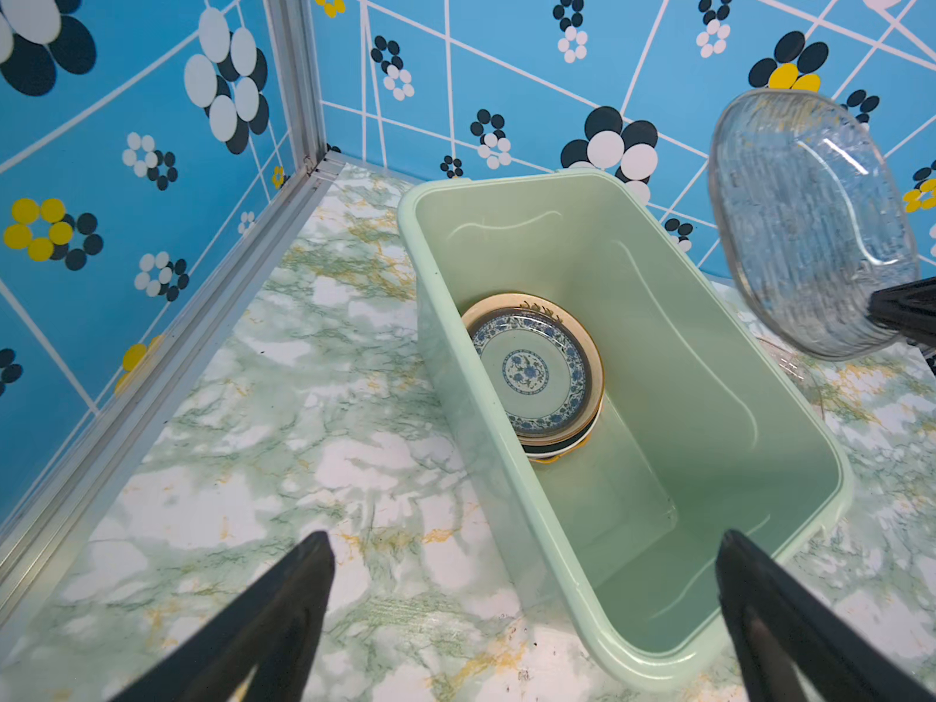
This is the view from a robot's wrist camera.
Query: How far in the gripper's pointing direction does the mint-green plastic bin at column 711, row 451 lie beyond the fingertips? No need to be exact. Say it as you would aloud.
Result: Two hundred thirty-six millimetres
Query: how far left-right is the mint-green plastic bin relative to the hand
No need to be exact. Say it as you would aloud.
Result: Right by one hundred ninety-three millimetres
